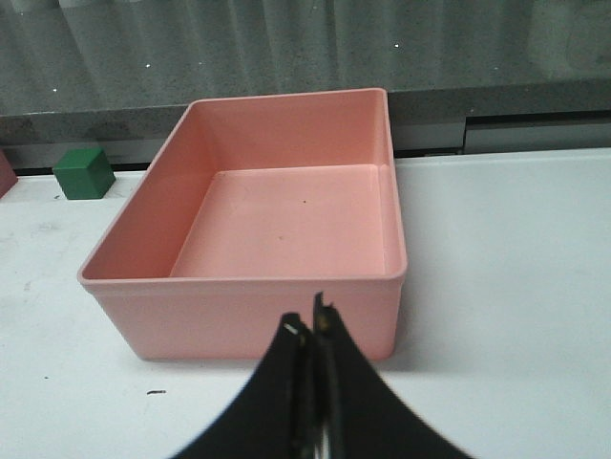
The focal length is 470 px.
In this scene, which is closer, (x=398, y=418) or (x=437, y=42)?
(x=398, y=418)

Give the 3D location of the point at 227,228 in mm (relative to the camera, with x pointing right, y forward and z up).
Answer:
(-85, 535, -11)

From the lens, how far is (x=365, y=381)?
81 mm

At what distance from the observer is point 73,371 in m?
0.41

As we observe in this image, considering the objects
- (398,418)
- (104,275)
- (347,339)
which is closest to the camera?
(398,418)

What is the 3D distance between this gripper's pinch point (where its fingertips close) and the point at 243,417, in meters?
0.05

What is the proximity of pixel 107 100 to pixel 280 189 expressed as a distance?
0.27 m

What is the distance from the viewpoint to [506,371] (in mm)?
362

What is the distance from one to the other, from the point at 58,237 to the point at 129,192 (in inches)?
4.09

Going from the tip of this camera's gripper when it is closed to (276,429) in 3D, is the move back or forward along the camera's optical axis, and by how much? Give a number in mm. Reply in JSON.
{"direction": "back", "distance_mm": 49}

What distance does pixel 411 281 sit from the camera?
446 millimetres

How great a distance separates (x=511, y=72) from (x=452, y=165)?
13.0 centimetres

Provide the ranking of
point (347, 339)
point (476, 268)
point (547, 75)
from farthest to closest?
point (547, 75)
point (476, 268)
point (347, 339)

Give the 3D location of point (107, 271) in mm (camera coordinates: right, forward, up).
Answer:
(-157, 380, -42)

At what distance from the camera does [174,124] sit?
0.62m

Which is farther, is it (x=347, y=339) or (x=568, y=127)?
(x=568, y=127)

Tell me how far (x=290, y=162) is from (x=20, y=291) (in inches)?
13.40

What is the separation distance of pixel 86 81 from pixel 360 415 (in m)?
0.76

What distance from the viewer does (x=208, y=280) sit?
32.9 centimetres

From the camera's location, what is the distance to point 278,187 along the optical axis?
0.59 meters

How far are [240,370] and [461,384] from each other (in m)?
0.17

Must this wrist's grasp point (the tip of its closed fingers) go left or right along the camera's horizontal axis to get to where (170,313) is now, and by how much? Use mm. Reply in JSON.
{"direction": "left", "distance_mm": 103}

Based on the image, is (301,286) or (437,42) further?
(437,42)

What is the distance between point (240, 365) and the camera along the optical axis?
0.39 m

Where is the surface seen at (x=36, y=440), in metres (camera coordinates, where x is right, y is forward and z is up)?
(-0.201, 0.358, -0.167)

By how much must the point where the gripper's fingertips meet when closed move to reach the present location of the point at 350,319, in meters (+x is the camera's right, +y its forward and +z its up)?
(0.032, 0.228, -0.042)

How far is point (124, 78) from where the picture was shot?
2.297 feet
